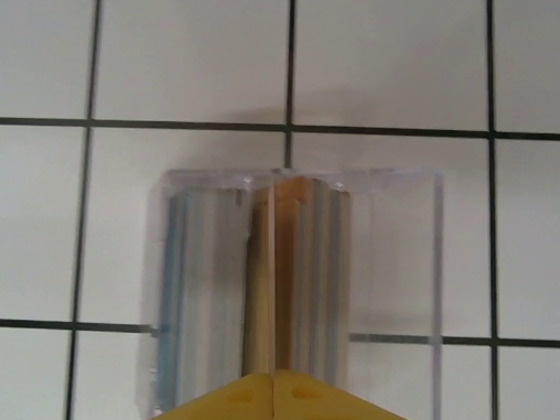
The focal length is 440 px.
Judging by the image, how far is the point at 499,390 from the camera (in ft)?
0.66

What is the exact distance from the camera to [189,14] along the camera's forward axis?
22.4cm

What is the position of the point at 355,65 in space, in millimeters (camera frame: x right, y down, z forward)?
(37, -72, 222)

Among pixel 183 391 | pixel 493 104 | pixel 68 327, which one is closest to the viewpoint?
pixel 183 391

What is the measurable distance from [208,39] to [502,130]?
0.499ft

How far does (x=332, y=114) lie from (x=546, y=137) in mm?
105

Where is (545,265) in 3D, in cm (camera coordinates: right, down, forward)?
(12.6, 2.6, 21.0)

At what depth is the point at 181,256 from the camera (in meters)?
0.15

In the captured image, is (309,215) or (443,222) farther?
(443,222)

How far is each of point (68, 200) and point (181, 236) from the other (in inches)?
3.44

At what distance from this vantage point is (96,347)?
0.654ft

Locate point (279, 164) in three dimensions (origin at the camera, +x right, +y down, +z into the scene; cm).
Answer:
(0.0, -2.2, 21.4)

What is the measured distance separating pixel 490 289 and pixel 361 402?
0.16 meters

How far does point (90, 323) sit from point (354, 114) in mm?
163

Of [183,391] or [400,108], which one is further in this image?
[400,108]

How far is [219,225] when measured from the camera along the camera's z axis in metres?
0.15

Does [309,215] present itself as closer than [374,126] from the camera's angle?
Yes

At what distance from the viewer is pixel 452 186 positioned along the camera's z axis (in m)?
0.21

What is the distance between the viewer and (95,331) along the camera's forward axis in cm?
20.0

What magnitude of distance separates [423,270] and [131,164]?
15.0 centimetres

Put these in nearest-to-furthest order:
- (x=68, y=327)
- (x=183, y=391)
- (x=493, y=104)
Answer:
(x=183, y=391), (x=68, y=327), (x=493, y=104)

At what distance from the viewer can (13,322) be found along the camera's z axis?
7.88 inches

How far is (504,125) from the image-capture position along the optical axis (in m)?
0.22
